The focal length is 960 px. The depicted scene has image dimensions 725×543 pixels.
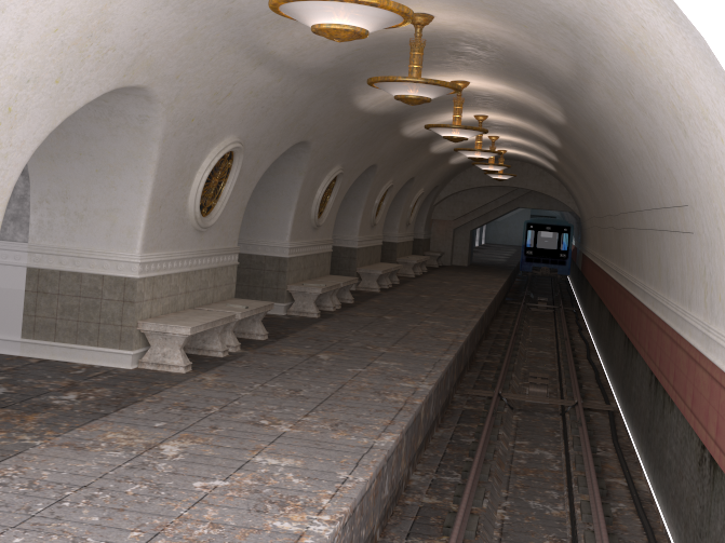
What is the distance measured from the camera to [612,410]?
15210 mm

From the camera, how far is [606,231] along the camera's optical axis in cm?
2030

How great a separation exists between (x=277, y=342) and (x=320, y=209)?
5130 millimetres

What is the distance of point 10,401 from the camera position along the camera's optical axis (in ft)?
27.6

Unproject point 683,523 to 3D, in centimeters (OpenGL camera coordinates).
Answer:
(294, -230, -885)

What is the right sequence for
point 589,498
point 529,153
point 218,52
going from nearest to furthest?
point 218,52
point 589,498
point 529,153

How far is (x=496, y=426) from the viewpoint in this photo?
44.9ft

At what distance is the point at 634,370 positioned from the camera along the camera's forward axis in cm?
1414

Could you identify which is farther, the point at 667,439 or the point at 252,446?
the point at 667,439

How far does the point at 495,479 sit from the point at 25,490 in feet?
20.6

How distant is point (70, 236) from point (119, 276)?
2.31ft

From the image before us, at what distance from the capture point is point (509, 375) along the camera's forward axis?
17771 mm

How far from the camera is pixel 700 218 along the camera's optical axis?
764 centimetres

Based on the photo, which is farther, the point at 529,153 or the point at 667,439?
the point at 529,153

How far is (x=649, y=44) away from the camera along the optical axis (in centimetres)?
621

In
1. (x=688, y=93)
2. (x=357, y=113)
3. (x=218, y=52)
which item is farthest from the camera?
(x=357, y=113)

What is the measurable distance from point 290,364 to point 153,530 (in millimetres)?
5897

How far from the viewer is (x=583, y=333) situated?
26361 mm

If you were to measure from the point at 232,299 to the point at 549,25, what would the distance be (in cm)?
651

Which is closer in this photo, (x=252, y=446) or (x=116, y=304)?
(x=252, y=446)

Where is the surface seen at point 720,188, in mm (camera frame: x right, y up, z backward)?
(2441, 567, -6473)

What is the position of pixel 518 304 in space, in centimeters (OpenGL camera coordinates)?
(541, -116, -3329)

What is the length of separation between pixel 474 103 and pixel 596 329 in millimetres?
8701
